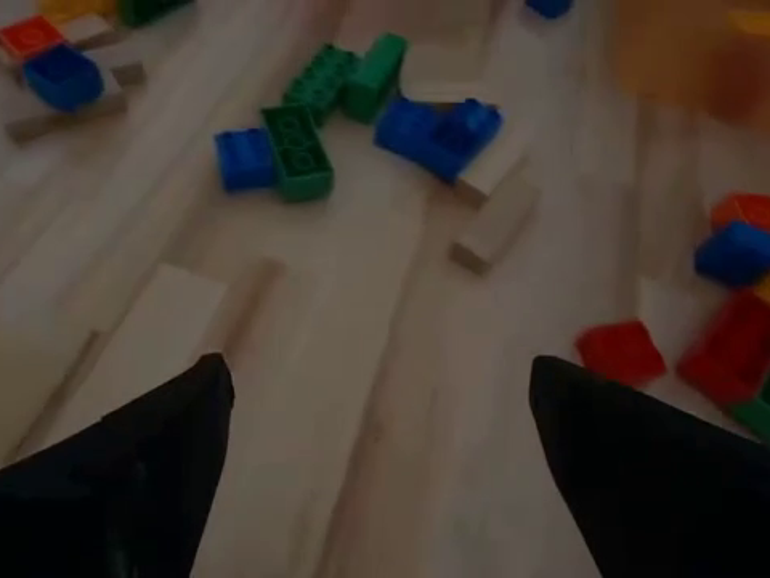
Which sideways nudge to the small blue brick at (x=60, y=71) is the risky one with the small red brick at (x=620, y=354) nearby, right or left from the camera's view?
right
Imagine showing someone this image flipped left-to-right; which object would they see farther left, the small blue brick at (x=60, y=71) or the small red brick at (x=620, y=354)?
the small red brick
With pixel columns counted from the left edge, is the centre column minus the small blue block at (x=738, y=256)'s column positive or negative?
negative
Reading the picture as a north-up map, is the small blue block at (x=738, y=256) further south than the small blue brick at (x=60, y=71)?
yes
